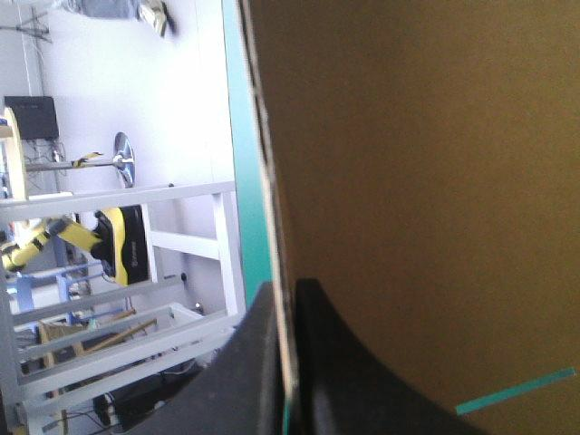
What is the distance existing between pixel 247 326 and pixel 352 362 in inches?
0.93

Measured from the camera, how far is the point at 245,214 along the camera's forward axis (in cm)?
50.1

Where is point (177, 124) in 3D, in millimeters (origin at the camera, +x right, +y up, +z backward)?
(-538, 348, -2211)

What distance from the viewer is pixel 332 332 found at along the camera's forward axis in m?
0.088

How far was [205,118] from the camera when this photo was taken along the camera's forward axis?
6.520 feet

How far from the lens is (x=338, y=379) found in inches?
2.84

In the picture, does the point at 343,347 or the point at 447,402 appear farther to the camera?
the point at 447,402

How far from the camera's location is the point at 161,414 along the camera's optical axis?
0.209 ft

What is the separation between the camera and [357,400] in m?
0.066

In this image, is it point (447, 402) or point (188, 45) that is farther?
point (188, 45)

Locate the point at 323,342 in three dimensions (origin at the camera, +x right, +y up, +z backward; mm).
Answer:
(7, -28, -85)

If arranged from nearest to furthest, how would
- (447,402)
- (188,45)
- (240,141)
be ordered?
(447,402) → (240,141) → (188,45)

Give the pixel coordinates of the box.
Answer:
(408,181)

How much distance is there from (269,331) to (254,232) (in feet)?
1.333

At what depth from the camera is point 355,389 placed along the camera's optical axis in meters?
0.069

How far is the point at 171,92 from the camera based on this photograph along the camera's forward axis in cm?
221.9
